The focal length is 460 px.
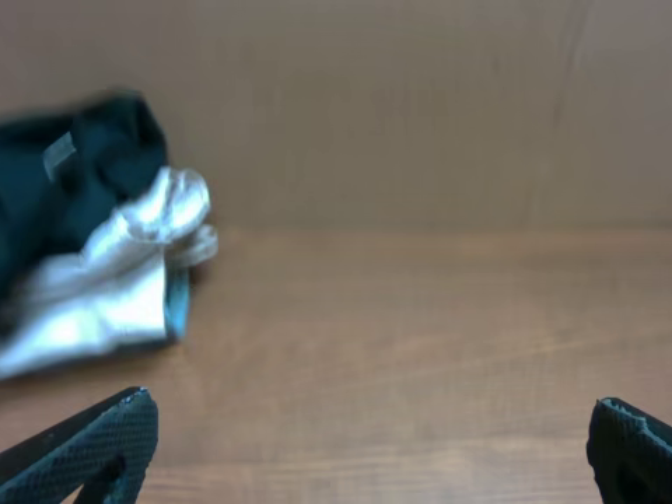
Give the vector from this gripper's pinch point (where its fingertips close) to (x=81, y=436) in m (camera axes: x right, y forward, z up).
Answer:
(-0.048, -0.018, 0.004)

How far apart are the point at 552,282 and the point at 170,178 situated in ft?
1.456

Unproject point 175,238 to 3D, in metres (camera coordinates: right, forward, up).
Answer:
(-0.133, 0.394, 0.011)

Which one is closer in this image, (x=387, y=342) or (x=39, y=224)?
(x=39, y=224)

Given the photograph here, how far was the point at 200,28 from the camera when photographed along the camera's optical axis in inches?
19.53

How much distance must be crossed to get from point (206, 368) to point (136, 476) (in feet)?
1.001

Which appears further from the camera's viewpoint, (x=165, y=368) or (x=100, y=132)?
(x=100, y=132)

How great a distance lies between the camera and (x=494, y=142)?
0.588 meters

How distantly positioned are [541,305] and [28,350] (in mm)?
461

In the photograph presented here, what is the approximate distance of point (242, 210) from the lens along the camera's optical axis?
2.015 feet

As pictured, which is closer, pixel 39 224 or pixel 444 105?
pixel 39 224

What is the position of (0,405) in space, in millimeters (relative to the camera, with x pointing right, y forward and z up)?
(-243, 351, -112)

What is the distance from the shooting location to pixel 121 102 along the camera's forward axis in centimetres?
48.9

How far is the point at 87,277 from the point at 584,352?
428 mm

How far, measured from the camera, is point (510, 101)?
0.560 m

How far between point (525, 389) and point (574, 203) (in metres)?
0.394

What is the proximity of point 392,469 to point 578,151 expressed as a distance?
0.514m

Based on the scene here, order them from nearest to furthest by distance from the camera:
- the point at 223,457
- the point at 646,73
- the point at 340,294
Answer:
the point at 223,457
the point at 340,294
the point at 646,73

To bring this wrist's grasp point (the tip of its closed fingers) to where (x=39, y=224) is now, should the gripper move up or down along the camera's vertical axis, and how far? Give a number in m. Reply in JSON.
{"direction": "up", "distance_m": 0.053}

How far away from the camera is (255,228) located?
0.628 m

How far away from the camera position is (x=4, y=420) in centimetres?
33.8

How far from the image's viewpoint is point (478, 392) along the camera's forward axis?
364mm

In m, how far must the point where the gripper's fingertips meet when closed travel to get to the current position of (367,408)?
0.269

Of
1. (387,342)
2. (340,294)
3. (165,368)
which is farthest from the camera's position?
(340,294)

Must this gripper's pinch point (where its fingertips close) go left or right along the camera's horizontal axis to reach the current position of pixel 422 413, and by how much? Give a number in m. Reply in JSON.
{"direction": "right", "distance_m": 0.059}

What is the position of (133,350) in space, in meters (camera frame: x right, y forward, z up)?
(-0.172, 0.405, -0.085)

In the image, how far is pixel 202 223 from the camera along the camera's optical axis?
0.621 m
